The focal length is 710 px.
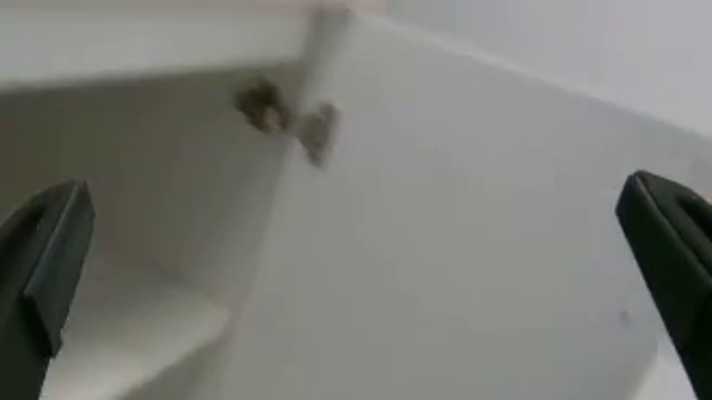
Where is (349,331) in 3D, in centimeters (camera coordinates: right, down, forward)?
(-1.0, 14.0, 74.7)

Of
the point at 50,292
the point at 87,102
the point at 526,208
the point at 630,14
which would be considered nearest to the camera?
the point at 50,292

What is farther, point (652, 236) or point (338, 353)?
point (338, 353)

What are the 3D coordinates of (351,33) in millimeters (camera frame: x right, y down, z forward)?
(-7, -153, 676)

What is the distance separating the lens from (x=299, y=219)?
732 mm

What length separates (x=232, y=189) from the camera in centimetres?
74.5

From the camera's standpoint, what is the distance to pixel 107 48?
429mm

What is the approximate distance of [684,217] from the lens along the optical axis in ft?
0.390

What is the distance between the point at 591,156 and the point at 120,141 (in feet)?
1.608

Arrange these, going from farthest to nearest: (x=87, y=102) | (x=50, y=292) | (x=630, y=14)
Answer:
(x=630, y=14)
(x=87, y=102)
(x=50, y=292)

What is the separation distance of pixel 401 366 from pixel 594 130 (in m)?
0.299

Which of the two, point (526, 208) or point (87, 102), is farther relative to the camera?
point (87, 102)

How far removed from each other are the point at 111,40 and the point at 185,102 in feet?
1.032

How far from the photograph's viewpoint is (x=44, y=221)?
0.112 metres

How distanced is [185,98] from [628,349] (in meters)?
0.499

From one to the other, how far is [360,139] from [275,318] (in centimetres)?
22.0

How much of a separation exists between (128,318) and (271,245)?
0.167m

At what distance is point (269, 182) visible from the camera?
0.730m

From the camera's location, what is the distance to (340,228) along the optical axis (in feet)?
2.373

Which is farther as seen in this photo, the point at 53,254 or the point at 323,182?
the point at 323,182

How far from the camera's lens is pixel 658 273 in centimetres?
12.2

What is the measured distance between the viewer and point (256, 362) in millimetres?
787

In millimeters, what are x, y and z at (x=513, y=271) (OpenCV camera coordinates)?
(147, 69, 686)
